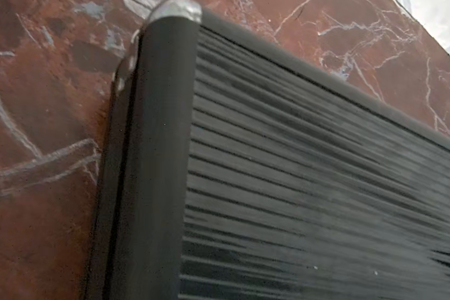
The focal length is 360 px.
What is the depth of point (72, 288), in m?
0.146
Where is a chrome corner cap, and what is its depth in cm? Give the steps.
Pixel: (179, 6)
Opposite edges: (152, 10), (201, 9)
Span in pixels = √((201 - 152)² + (10 - 9)²) = 49 px
Real span ≈ 1.7 cm
Depth = focal length × real span / span in pixels = 360 × 1.7 / 49 = 12.5 cm
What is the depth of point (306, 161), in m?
0.139
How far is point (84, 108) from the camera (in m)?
0.166
